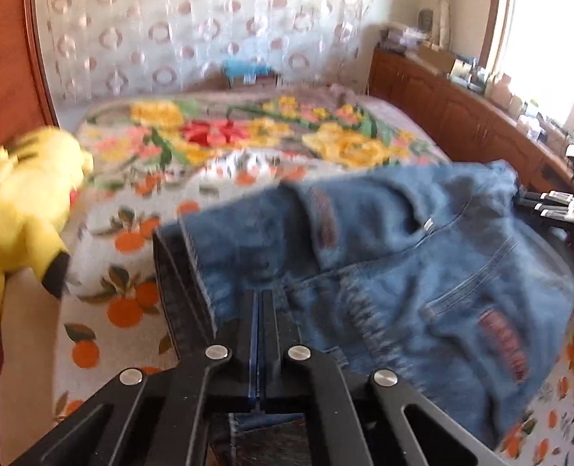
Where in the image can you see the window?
(556,22)

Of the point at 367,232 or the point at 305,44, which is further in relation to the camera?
the point at 305,44

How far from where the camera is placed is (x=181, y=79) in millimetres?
1456

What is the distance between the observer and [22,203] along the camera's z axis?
0.940 ft

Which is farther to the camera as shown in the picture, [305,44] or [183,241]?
[305,44]

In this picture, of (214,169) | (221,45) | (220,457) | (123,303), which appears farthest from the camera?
(221,45)

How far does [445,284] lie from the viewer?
15.7 cm

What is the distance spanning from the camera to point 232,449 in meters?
0.104

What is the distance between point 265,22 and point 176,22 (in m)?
0.546

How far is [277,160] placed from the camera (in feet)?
2.091

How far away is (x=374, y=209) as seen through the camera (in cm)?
18.0

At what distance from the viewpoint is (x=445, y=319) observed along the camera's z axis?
13.7 centimetres

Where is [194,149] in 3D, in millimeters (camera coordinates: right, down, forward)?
(-250, -232, 707)

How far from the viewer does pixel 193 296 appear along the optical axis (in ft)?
0.493

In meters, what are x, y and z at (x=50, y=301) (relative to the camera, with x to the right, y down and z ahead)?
(-0.367, 0.109, 0.306)

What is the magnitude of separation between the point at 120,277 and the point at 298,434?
153 millimetres

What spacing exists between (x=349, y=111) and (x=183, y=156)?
72.8cm

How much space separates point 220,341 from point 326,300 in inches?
3.11
